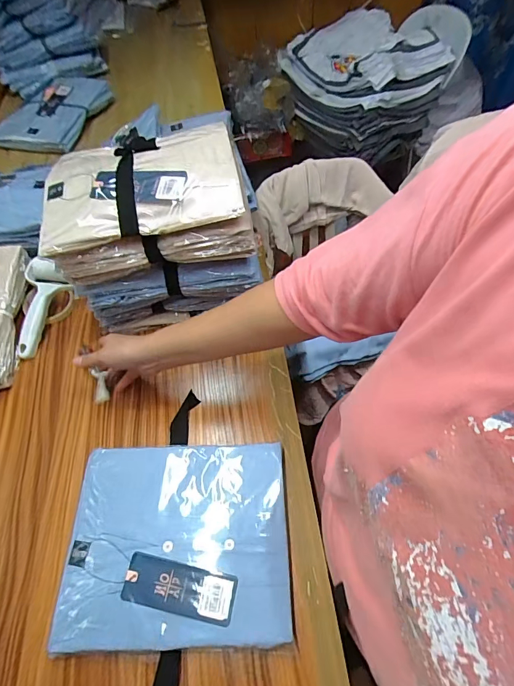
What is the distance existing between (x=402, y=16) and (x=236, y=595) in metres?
2.491

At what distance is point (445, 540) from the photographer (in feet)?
0.653

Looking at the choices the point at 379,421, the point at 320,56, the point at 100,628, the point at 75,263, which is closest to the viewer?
the point at 379,421

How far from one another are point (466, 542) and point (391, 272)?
0.582 feet

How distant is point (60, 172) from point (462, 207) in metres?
0.518

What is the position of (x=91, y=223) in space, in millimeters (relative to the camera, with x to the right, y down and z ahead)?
(-197, -143, 450)

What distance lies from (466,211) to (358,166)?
3.039 ft

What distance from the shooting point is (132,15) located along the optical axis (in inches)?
51.60

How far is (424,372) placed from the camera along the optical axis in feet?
0.695

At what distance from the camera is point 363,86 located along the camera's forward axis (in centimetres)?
138.9

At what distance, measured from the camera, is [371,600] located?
0.301m

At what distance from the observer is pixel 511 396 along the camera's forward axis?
0.172m

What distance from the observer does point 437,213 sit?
229 millimetres

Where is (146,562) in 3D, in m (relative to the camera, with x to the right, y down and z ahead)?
(-0.122, 0.243, 0.418)

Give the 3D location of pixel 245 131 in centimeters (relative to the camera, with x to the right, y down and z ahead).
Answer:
(-5.1, -95.4, 170.0)

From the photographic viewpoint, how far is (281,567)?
0.412 m

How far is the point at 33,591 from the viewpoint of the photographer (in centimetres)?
43.1

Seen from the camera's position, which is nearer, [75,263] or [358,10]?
[75,263]

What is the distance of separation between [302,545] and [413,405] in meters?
0.313

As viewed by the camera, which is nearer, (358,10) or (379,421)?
(379,421)

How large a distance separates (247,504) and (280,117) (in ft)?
5.615

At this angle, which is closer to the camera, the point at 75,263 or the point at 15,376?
the point at 75,263

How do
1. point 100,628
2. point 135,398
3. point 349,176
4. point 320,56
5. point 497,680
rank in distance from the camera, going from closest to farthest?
1. point 497,680
2. point 100,628
3. point 135,398
4. point 349,176
5. point 320,56
